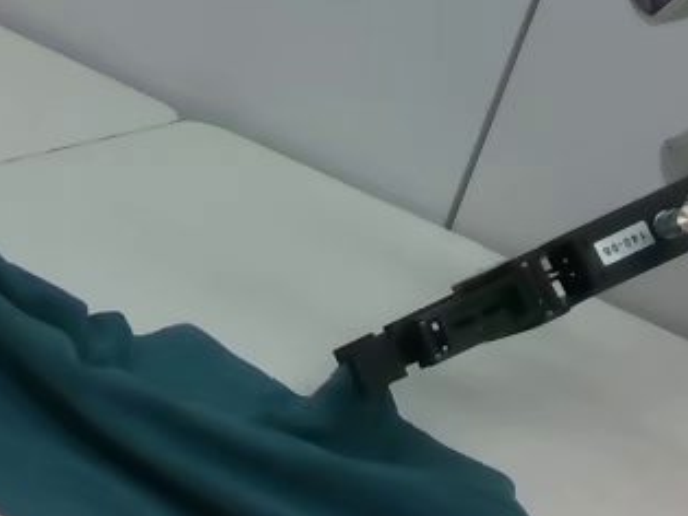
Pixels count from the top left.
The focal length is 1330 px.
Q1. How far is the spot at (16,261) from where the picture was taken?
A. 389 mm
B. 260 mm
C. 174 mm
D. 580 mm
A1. D.

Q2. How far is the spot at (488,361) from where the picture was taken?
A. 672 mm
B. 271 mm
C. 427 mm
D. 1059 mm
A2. A.

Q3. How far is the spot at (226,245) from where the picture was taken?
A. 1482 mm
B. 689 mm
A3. B.

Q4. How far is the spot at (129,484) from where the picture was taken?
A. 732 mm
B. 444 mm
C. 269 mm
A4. B.

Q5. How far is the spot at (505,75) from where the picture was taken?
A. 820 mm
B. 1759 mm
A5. A.

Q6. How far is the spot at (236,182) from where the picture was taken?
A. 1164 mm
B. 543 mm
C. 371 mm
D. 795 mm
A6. D.

